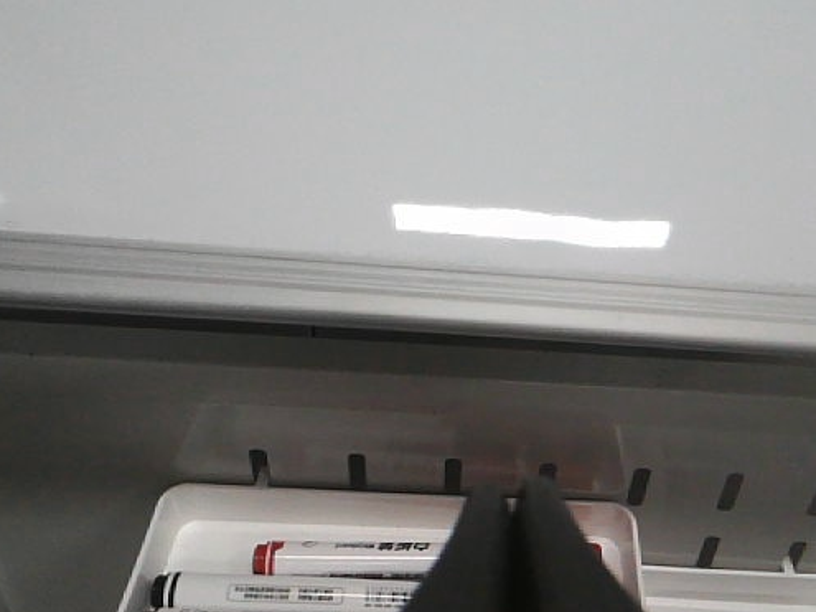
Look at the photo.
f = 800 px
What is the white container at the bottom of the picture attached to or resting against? A grey panel with slots
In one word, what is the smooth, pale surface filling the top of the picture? Whiteboard
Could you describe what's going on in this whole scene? A glossy pale board with a metallic-looking lower edge fills the upper part of the view, with a bright strip of light reflected on it. Below it, a white tray holding red and black markers sits against a grey slotted panel. A dark, blurry gripper reaches up from the bottom edge in front of the tray.
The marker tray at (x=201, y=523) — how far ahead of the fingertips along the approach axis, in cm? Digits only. 19.2
